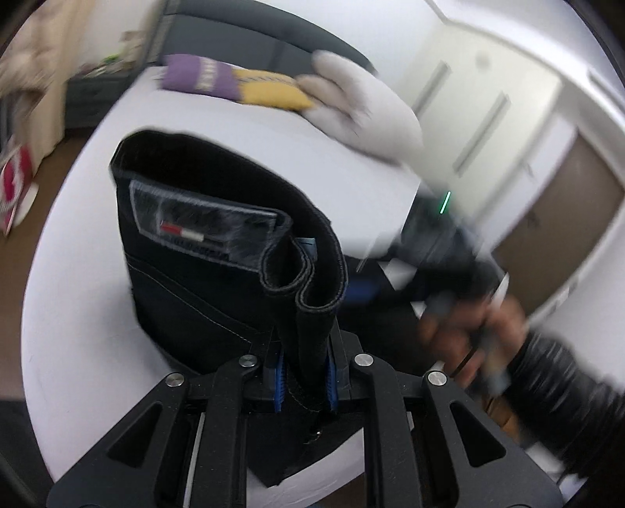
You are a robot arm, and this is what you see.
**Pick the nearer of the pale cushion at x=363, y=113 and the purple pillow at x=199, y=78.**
the purple pillow

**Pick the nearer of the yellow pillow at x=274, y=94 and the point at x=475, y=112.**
the yellow pillow at x=274, y=94

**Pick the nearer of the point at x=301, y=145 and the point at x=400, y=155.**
the point at x=301, y=145

